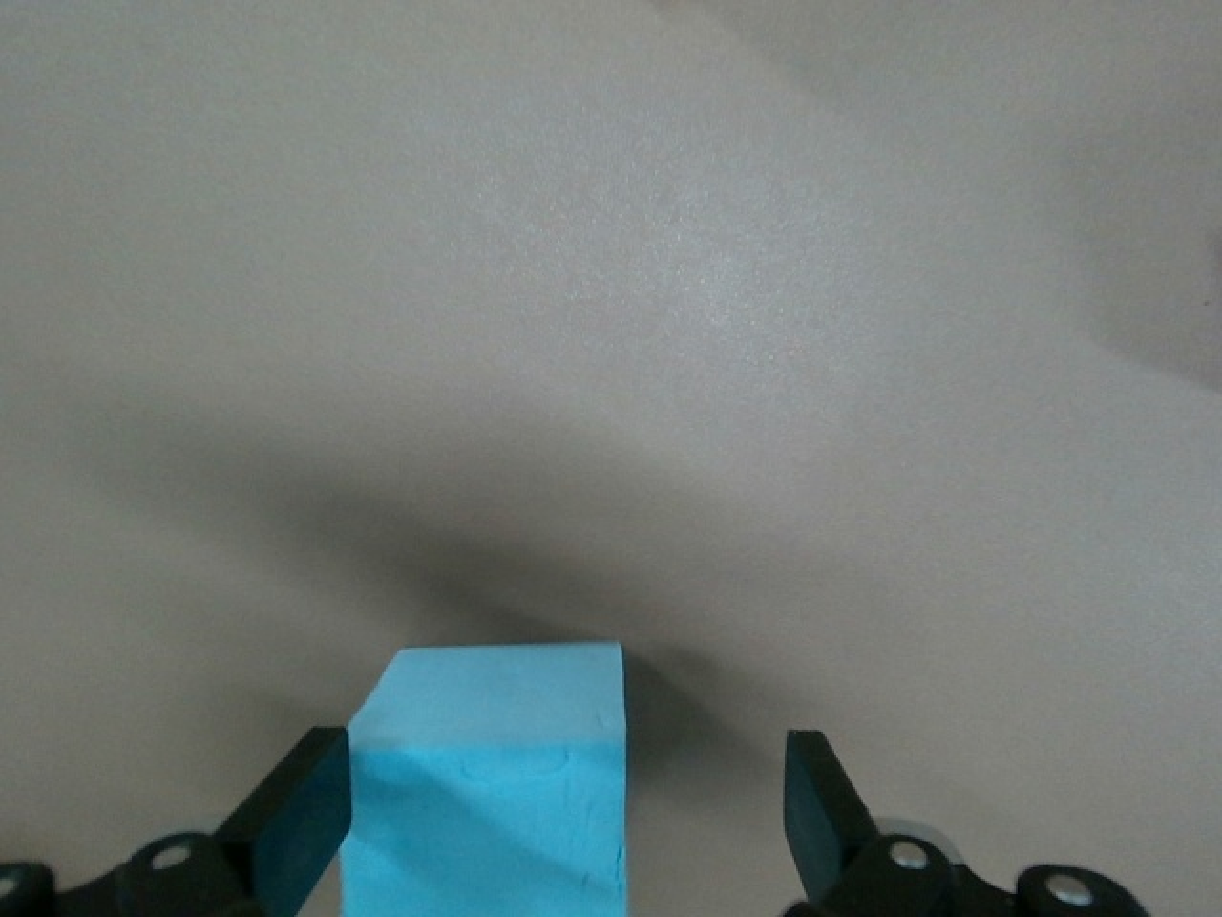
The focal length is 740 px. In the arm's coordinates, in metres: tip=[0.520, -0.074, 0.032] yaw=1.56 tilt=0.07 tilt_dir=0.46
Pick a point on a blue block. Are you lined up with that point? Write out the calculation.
Blue block: pixel (489, 768)
Where the gripper would land: (570, 746)
Error right in the image: about -0.015 m
Error up in the image: about 0.007 m (as if seen from straight overhead; perspective puts the point's pixel below the landing spot)
Image right, in the arm's axes = (cos(yaw), sin(yaw)) = (cos(1.56), sin(1.56)) = (0.011, 1.000)
Image up, in the arm's axes = (-sin(yaw), cos(yaw)) = (-1.000, 0.011)
Move = error right * image right + error up * image up = -0.015 * (0.011, 1.000) + 0.007 * (-1.000, 0.011) = (-0.007, -0.015) m
New position = tip + move = (0.520, -0.074) + (-0.007, -0.015) = (0.513, -0.089) m
Length of the move = sqrt((-0.007)^2 + (-0.015)^2) = 0.017 m
Lined up (within 0.02 m)? 0.017 < 0.02, so yes
